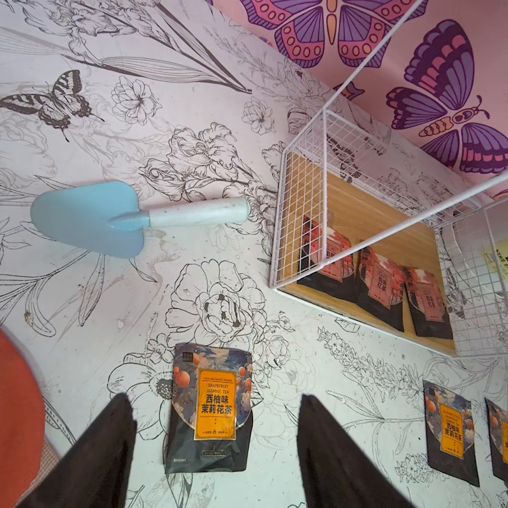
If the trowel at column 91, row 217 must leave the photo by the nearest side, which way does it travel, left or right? Left
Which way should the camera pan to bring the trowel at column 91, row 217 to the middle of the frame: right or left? Left
